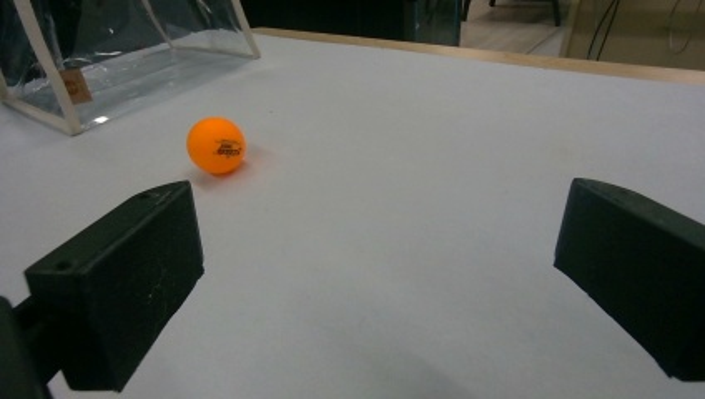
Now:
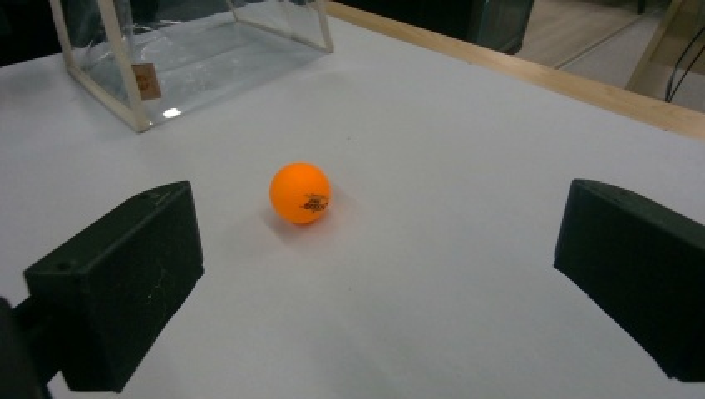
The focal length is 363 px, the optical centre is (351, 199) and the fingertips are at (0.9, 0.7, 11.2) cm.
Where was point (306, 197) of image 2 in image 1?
[217, 143]
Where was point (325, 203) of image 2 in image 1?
[238, 148]
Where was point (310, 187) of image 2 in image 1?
[220, 134]
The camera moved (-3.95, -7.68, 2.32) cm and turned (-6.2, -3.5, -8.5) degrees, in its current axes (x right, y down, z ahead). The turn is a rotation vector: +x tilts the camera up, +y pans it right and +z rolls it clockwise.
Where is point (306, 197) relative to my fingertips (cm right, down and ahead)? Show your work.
In image 1: (217, 143)
Lens distortion: small
Without the rotation = (217, 143) rotated by (6.2, 3.5, 8.5) degrees = (251, 86)
Parallax in y = 86 - 197 = -111 px
Pixels from centre = 86 - 199 = -113 px
Depth = (focal length · move down - pixels from centre · move ahead) / parallax = (363 · (-7.68) - (-113) · 2.32) / (-111) = (-2787.84 - (-262.16)) / (-111) = -2525.68 / (-111) = 22.8 cm
Right of the camera = (x - centre x) · depth / focal length = (306 - 351) · 22.8 / 363 = -2.8 cm
Down from the camera = (y - centre y) · depth / focal length = (197 - 199) · 22.8 / 363 = -0.1 cm
Offset = (right, down, depth) - fingertips = (-2.8, -0.1, 22.8) - (0.9, 0.7, 11.2) = (-3.7, -0.8, 11.6) cm
Between the fingers? no
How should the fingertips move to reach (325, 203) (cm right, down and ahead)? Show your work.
In image 1: (238, 148)
Lens distortion: small
Without the rotation = (238, 148) rotated by (6.2, 3.5, 8.5) degrees = (271, 94)
Parallax in y = 94 - 203 = -109 px
Pixels from centre = 94 - 199 = -105 px
Depth = (focal length · move down - pixels from centre · move ahead) / parallax = (363 · (-7.68) - (-105) · 2.32) / (-109) = (-2787.84 - (-243.6)) / (-109) = -2544.24 / (-109) = 23.3 cm
Right of the camera = (x - centre x) · depth / focal length = (325 - 351) · 23.3 / 363 = -1.7 cm
Down from the camera = (y - centre y) · depth / focal length = (203 - 199) · 23.3 / 363 = 0.3 cm
Offset = (right, down, depth) - fingertips = (-1.7, 0.3, 23.3) - (0.9, 0.7, 11.2) = (-2.6, -0.4, 12.1) cm
Between the fingers? no
